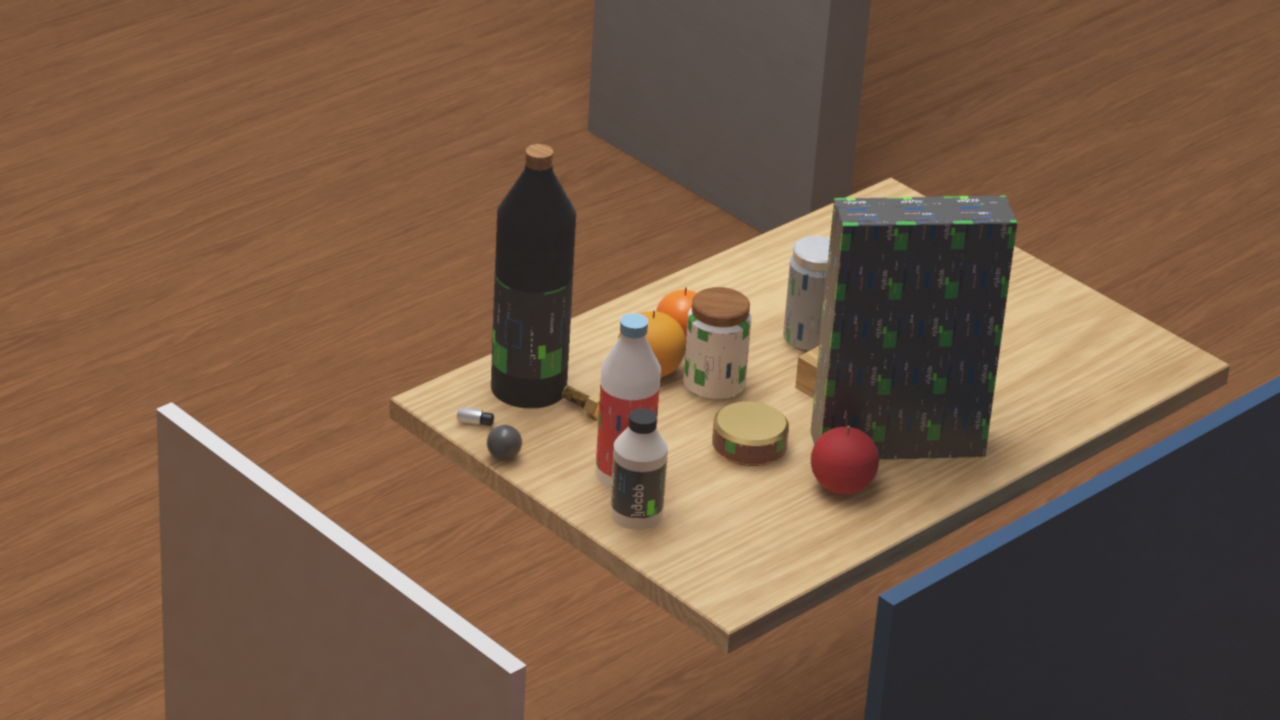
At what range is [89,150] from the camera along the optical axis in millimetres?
5528

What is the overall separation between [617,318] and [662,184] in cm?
162.7

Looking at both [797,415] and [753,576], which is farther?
[797,415]

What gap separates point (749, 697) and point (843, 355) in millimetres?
906

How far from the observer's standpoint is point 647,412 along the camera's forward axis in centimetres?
353.9

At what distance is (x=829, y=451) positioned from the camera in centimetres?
361.9

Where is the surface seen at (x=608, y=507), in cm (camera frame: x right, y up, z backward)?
(-3.4, -16.1, -361.0)

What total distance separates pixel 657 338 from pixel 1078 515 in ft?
2.028

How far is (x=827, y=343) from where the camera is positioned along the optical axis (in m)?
3.641

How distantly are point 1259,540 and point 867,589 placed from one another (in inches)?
40.25

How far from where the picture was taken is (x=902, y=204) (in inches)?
141.04

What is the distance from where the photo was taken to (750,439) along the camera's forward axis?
3673 mm

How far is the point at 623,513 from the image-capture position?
3572 mm

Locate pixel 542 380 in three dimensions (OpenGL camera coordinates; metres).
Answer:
(-0.110, -0.023, -3.745)

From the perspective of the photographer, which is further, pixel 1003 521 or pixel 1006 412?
pixel 1003 521

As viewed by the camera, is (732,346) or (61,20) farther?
(61,20)

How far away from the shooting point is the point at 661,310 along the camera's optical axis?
3.866m
